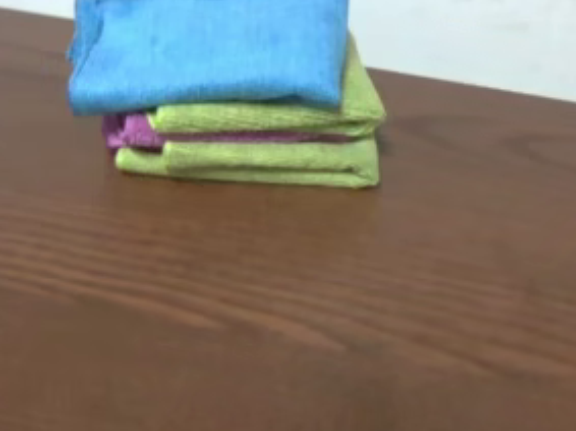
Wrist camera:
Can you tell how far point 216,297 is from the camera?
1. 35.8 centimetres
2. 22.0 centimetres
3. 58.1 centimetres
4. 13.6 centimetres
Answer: 1.
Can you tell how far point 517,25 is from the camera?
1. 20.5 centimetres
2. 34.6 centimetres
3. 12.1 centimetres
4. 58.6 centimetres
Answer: 4.
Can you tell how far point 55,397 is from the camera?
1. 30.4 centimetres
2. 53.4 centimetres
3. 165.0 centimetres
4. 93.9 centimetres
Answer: 1.
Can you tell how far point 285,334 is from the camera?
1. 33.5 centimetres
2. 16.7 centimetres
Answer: 1.
